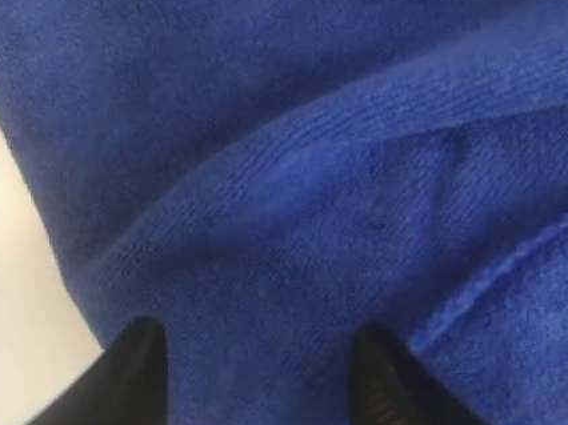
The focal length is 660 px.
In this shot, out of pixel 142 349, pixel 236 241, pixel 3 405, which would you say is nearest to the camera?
pixel 142 349

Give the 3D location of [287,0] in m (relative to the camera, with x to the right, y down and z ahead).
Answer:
(0.001, -0.045, 0.137)

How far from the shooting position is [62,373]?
0.612 feet

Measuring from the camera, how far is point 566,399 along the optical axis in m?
0.120

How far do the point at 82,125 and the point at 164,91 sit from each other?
0.023 metres

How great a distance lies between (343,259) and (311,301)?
0.011 m

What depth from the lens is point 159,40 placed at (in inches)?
5.97

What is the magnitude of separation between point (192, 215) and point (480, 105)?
0.192 feet

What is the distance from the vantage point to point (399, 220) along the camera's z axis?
126 mm

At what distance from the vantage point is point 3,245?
19.5cm

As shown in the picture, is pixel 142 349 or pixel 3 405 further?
pixel 3 405

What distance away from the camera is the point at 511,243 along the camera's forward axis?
0.395 ft

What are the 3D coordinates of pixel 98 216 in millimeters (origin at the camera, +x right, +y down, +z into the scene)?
(-43, 1, 151)

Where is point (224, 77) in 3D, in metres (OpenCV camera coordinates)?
(-0.013, -0.029, 0.143)

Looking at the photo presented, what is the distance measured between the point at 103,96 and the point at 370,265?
76 millimetres

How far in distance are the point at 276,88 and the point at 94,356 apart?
0.094 meters

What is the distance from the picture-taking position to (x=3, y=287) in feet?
0.643

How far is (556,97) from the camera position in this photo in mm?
105

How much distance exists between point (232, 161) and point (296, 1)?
0.124 ft

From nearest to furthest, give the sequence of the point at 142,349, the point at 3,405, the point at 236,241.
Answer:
the point at 142,349, the point at 236,241, the point at 3,405

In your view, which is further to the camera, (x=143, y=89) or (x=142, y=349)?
(x=143, y=89)

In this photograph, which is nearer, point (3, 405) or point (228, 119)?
point (228, 119)

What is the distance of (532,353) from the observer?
12.1cm
